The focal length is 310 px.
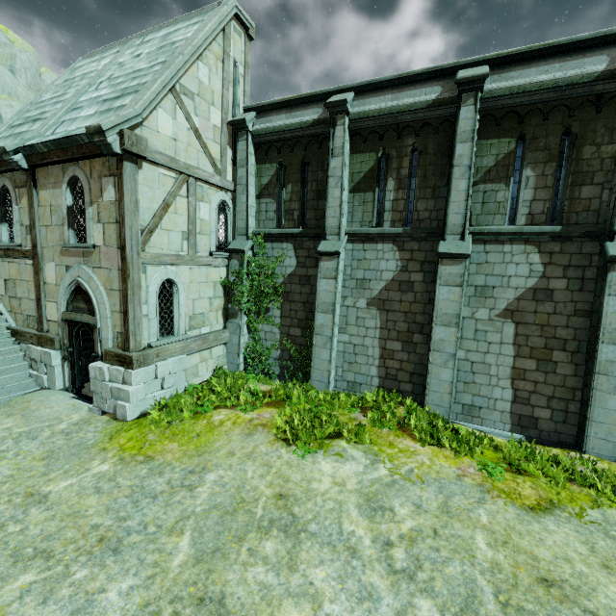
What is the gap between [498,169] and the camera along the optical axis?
28.0 ft

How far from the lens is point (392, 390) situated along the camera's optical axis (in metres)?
9.78

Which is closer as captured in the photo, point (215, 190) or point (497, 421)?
point (497, 421)

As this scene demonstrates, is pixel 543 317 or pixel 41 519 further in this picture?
pixel 543 317

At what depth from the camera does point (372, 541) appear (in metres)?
5.01

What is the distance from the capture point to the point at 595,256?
7.82m

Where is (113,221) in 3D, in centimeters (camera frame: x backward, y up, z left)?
(-834, 233, 528)

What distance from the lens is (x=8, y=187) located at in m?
10.3

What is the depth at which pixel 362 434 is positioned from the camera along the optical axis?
7.80m

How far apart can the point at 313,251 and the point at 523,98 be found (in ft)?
23.2

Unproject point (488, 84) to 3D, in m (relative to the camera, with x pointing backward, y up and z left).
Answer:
(-8.34, 6.06, -4.88)

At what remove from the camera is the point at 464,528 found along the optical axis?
16.8 ft

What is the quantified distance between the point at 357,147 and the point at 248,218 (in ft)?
14.9

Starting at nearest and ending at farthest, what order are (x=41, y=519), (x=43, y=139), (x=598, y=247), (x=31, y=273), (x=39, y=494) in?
(x=41, y=519), (x=39, y=494), (x=598, y=247), (x=43, y=139), (x=31, y=273)

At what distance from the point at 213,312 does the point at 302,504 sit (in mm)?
7516

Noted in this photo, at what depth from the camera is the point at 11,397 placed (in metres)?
9.50

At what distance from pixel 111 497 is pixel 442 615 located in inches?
230

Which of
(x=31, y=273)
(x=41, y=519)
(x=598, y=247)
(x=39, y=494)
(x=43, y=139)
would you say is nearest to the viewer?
(x=41, y=519)

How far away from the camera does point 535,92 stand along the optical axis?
784cm

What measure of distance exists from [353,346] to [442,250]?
408 centimetres

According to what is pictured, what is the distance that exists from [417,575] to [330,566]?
1259 millimetres

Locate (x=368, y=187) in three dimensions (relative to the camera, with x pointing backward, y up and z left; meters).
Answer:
(-10.05, 3.94, -1.96)

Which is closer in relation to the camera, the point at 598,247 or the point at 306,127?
the point at 598,247
